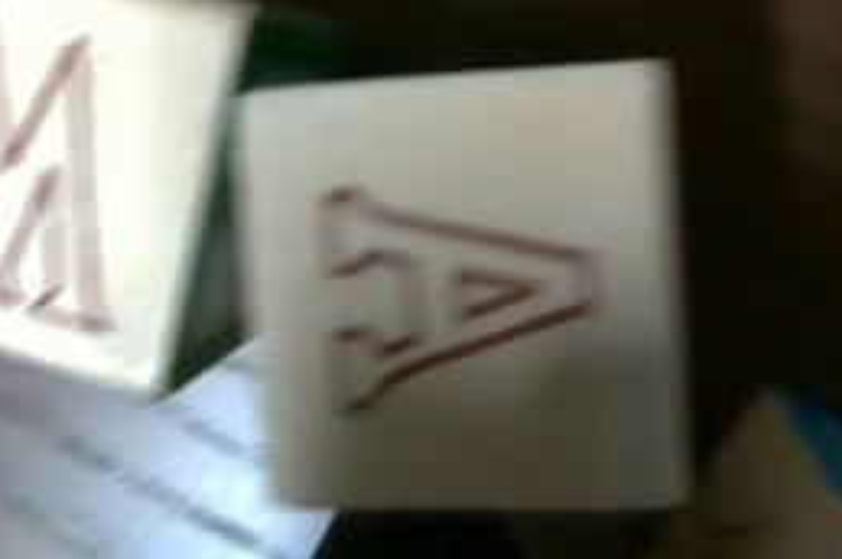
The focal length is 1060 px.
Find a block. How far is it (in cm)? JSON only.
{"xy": [463, 281], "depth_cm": 7.2}
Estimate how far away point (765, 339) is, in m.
0.097
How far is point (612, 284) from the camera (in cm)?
7.0
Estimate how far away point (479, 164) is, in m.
0.071
